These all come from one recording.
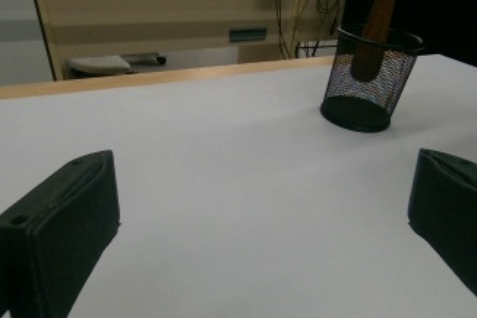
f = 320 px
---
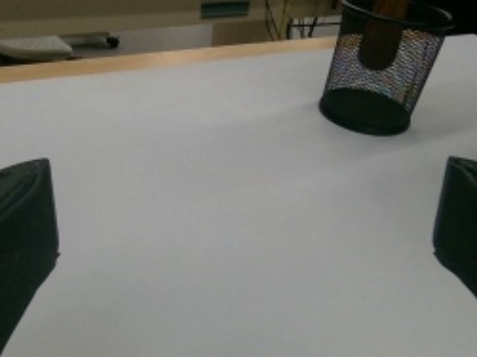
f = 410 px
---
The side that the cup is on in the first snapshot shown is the right.
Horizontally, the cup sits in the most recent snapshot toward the right.
